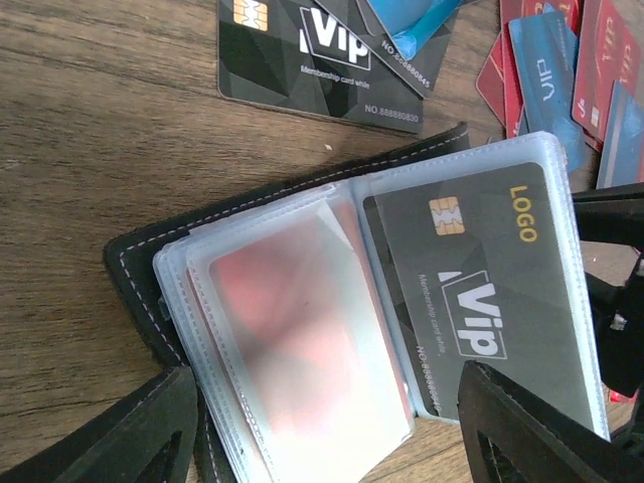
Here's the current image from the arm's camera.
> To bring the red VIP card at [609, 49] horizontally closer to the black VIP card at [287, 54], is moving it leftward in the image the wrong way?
no
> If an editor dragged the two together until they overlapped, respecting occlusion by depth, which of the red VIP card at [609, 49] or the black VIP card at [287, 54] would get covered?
the red VIP card
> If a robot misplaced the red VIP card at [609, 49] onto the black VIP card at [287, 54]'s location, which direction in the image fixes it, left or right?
right
